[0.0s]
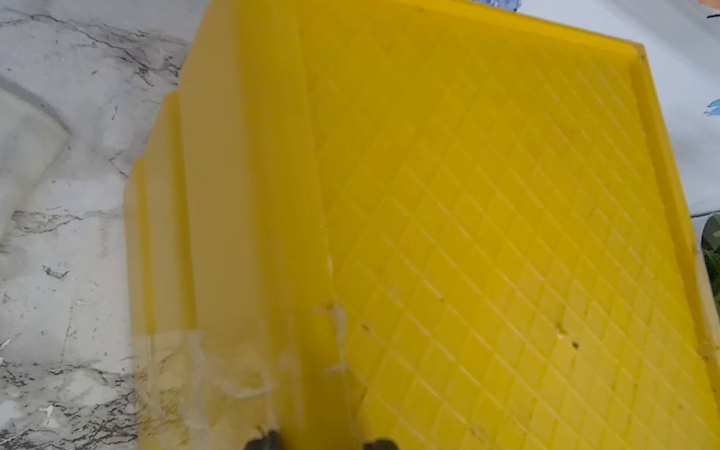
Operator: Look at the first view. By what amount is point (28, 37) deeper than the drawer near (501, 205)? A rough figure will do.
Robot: about 12 cm
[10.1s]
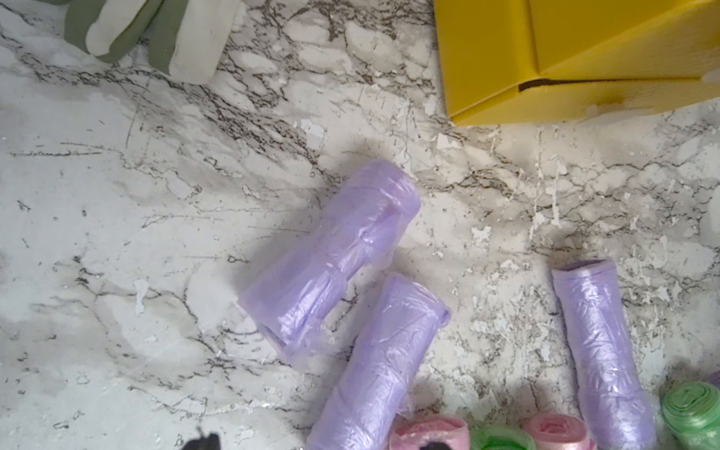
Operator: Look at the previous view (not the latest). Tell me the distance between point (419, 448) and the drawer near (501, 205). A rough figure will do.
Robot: about 7 cm
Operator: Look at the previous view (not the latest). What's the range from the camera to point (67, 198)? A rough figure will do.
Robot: about 26 cm
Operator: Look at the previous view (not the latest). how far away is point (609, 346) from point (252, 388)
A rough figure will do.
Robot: about 11 cm
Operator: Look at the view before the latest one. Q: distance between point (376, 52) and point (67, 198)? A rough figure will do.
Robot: about 23 cm
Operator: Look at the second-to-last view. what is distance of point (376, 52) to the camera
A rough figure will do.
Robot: about 12 cm
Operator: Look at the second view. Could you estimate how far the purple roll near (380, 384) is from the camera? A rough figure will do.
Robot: about 23 cm
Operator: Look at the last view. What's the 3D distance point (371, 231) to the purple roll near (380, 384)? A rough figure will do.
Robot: about 7 cm
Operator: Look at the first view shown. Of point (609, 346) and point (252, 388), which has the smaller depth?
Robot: point (252, 388)
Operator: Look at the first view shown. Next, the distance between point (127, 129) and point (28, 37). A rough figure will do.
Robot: about 8 cm
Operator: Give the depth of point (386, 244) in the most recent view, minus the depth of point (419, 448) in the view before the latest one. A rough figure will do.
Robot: 13 cm
